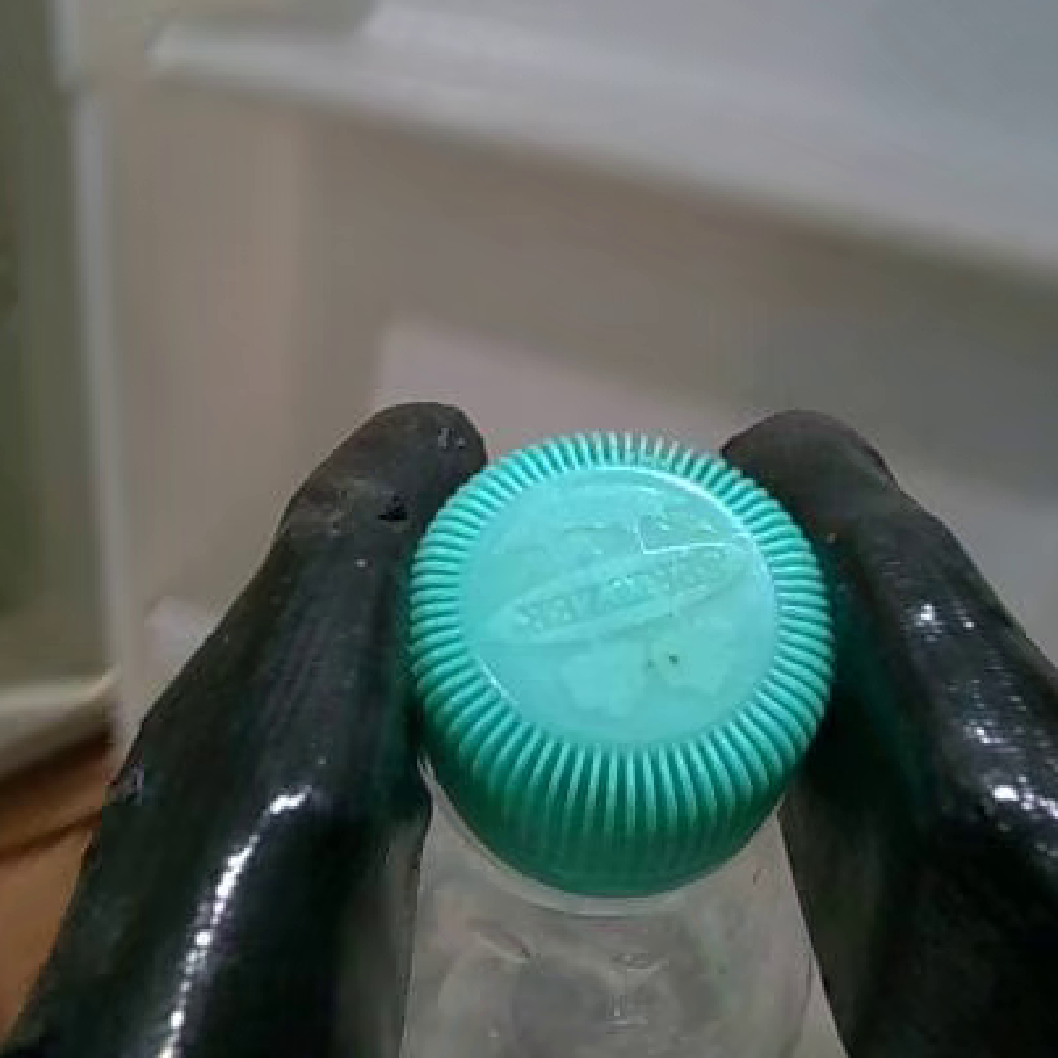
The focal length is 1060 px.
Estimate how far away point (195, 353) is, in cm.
37.7
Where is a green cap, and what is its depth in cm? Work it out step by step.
Position in the image: (618, 649)
Opposite edges: (619, 437), (619, 893)
Span in the image = 893 - 437 = 456 px
Real span ≈ 3.3 cm
Distance from the camera = focal length · real span / span in the image = 1060 · 3.3 / 456 = 7.7 cm
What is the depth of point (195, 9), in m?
0.319
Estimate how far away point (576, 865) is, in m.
0.070
